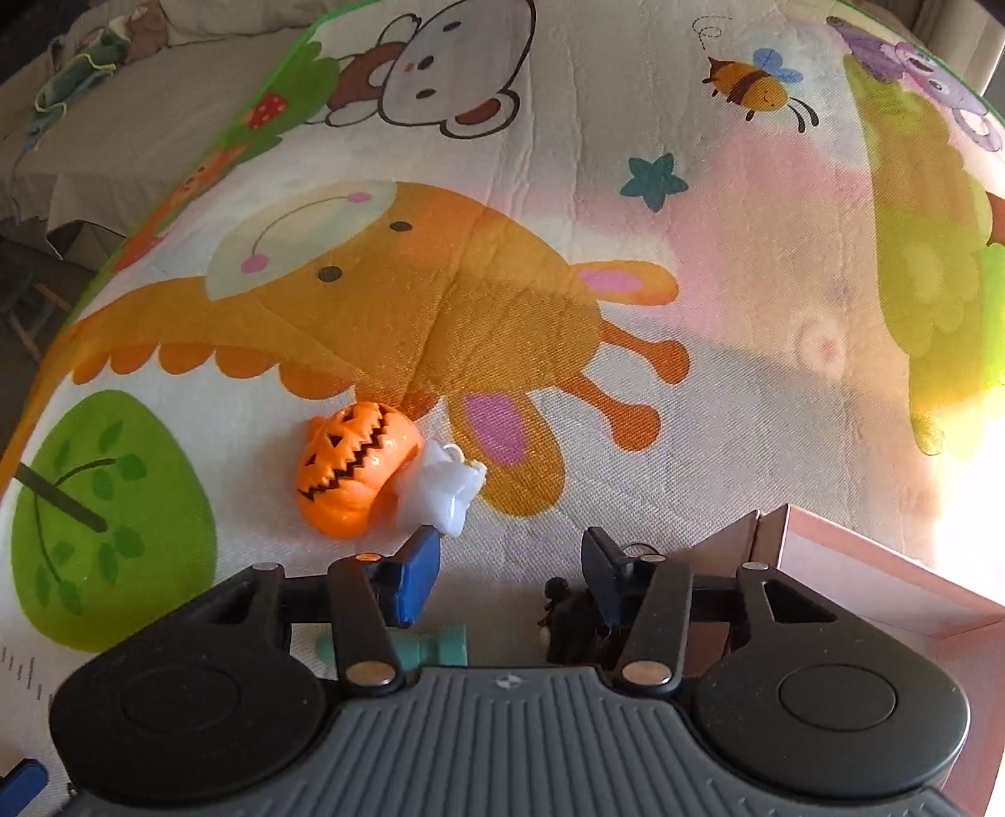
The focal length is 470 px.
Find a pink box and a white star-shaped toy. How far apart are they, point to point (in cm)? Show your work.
Pink box: at (880, 566), depth ≈ 12.8 cm
White star-shaped toy: at (443, 494), depth ≈ 16.6 cm
Gap in the image plane ≈ 16.6 cm
Depth gap = 16.6 − 12.8 = 3.8 cm
Total distance = √(gap in the image plane² + depth gap²) = √(16.6² + 3.8²) = 17.0 cm
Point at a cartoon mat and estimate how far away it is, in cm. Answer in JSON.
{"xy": [566, 264], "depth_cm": 27.0}
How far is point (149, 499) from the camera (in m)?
0.170
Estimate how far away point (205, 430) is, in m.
0.188
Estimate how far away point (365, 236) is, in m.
0.264
